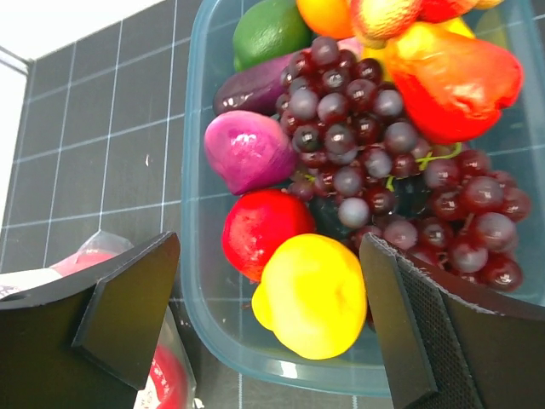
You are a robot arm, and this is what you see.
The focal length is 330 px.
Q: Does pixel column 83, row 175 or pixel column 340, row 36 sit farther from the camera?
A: Pixel column 83, row 175 is deeper.
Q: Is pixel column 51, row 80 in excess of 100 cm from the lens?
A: no
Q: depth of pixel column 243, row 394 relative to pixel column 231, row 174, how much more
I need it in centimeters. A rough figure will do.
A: Pixel column 243, row 394 is farther by 5 cm.
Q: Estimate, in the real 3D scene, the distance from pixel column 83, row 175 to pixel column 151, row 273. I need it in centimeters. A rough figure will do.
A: About 41 cm apart.
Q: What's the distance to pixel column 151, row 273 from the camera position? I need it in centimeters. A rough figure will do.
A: 12 cm or so.
